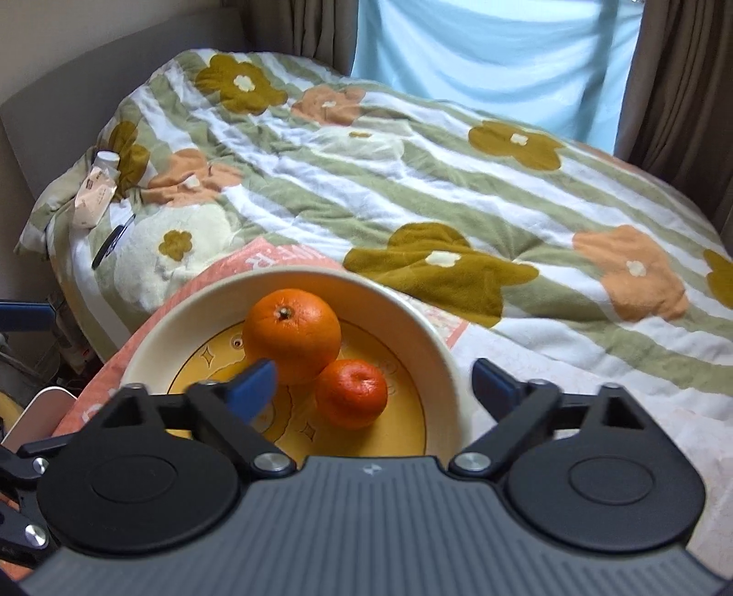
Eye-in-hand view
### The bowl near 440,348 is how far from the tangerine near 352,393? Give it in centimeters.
5.3

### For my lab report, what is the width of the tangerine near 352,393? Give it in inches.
1.5

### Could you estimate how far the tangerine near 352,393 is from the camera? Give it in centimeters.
16.5

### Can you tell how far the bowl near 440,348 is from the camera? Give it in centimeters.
18.1

